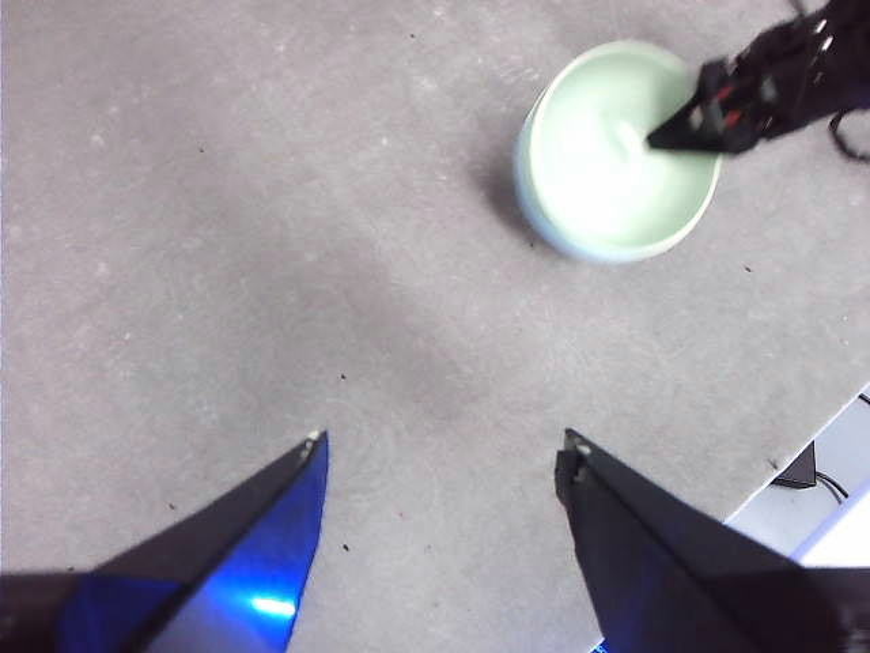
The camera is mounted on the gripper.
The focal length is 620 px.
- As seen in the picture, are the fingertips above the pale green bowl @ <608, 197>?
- No.
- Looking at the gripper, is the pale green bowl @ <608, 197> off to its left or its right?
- Right.
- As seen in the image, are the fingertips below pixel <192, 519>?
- No.
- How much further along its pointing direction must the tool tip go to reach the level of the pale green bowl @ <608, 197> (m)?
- 0.360 metres.
